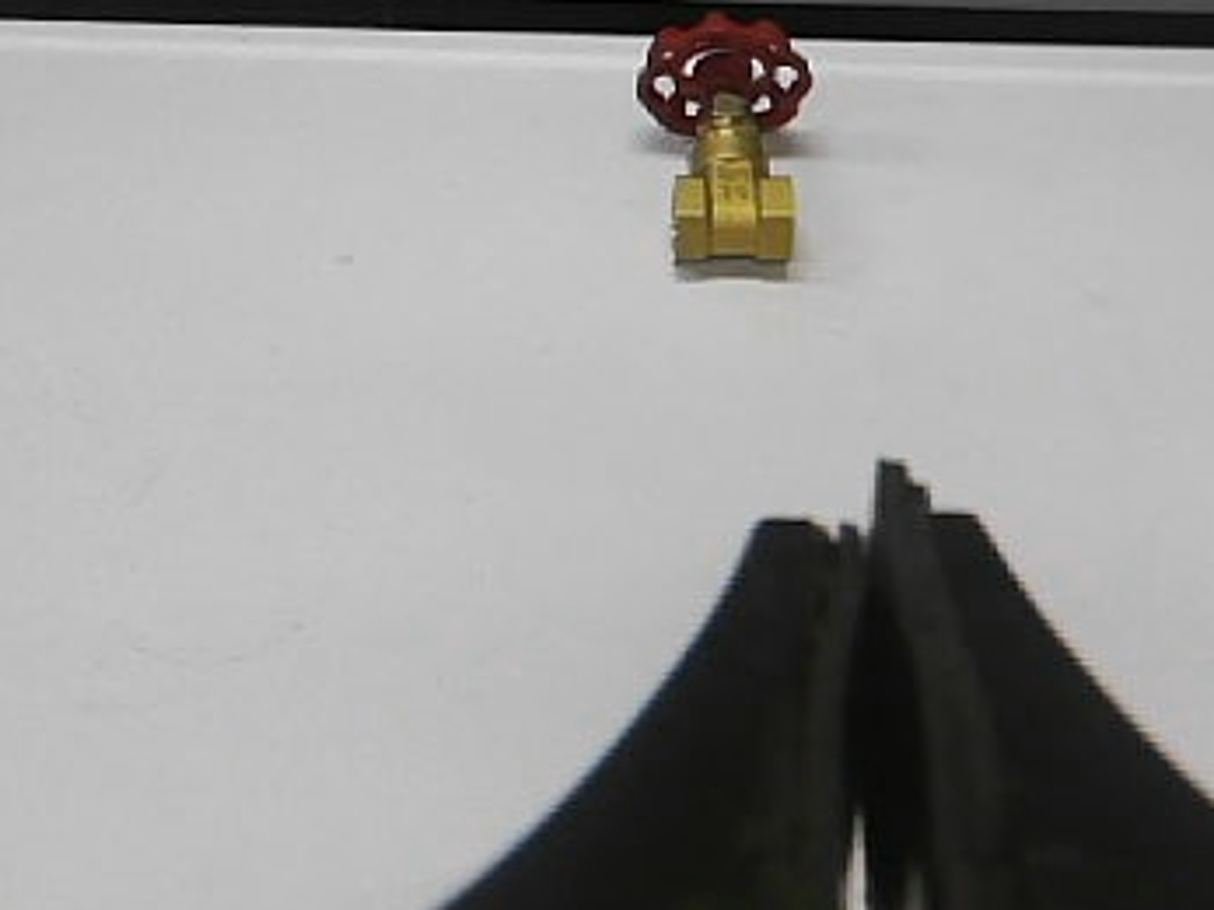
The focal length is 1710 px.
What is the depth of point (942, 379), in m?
0.47
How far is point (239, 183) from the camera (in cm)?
49.9
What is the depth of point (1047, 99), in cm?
57.2
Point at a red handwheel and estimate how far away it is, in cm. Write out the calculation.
Pixel: (711, 57)
Opposite edges: (640, 78), (807, 64)
Apparent size = sqrt((807 - 640)^2 + (78 - 64)^2) = 168 px
Actual size ≈ 5.1 cm
Depth = focal length * actual size / apparent size = 1710 * 5.1 / 168 = 51.9 cm
